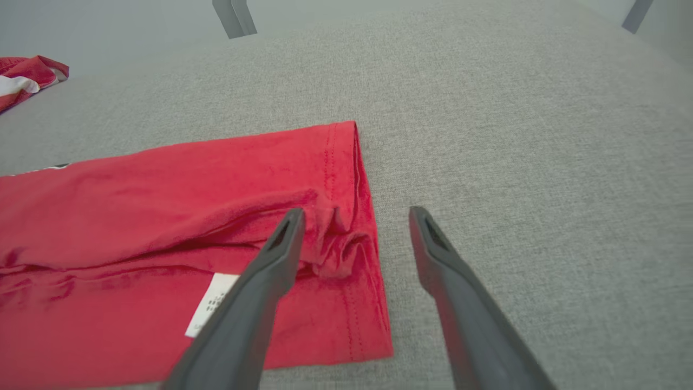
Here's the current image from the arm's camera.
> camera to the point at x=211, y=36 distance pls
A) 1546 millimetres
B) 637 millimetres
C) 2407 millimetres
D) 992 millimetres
B
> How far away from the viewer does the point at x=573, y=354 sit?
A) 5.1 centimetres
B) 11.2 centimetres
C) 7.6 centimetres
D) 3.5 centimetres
B
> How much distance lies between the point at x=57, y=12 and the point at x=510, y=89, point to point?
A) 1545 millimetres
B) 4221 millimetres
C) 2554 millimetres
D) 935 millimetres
D
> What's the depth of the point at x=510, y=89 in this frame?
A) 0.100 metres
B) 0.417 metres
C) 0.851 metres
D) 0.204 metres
D
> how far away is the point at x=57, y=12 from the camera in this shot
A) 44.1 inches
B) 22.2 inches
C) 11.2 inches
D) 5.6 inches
B
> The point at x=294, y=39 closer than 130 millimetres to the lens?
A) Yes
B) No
B
